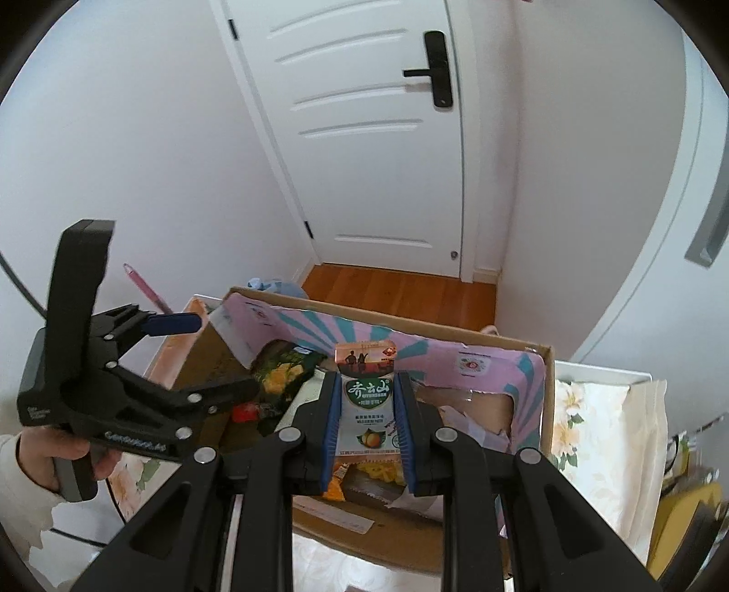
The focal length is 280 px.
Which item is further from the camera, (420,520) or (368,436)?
(420,520)

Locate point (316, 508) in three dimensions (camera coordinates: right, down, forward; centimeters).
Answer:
(-3.6, 14.7, 16.8)

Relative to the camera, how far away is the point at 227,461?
0.211 feet

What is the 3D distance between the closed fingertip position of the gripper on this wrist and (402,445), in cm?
5.0

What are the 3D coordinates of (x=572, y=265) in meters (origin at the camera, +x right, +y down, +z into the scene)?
(0.275, -0.061, 0.293)

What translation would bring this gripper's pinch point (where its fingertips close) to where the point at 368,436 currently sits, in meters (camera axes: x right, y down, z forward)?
(0.000, 0.012, -0.030)

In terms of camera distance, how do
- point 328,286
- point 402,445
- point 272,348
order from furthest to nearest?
1. point 328,286
2. point 272,348
3. point 402,445

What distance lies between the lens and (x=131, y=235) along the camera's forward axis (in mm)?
589

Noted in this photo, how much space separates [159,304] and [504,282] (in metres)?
1.156

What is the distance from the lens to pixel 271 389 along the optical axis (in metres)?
0.266

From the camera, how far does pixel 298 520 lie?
0.140 meters

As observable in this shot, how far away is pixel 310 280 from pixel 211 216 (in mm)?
718

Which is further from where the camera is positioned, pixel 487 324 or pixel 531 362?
pixel 487 324

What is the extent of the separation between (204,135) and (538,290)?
3.630 ft

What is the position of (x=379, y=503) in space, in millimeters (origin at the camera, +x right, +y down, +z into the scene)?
(13, 171, 205)

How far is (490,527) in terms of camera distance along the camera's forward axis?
40 millimetres

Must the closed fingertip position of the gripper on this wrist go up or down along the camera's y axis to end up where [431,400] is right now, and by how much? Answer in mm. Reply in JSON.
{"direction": "down", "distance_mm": 52}

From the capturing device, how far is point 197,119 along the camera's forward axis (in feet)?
2.191

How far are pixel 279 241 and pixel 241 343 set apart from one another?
3.530 feet

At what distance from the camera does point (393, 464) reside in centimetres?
21.5

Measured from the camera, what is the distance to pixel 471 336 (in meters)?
0.195

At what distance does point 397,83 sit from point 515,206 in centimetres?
58.4

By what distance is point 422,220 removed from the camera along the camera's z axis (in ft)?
3.653

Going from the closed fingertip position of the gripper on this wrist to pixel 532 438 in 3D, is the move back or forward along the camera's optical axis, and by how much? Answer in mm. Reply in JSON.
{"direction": "forward", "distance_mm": 27}

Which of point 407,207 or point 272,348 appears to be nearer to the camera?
point 272,348

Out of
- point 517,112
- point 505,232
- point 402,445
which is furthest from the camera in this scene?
point 505,232

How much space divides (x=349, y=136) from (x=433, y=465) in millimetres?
1082
